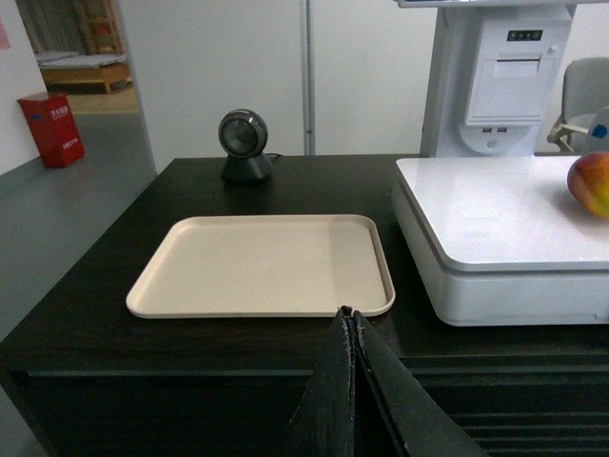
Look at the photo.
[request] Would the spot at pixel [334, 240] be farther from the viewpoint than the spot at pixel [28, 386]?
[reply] Yes
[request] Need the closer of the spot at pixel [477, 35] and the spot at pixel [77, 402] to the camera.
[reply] The spot at pixel [77, 402]
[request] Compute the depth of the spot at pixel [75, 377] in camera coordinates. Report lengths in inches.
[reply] 15.2 inches
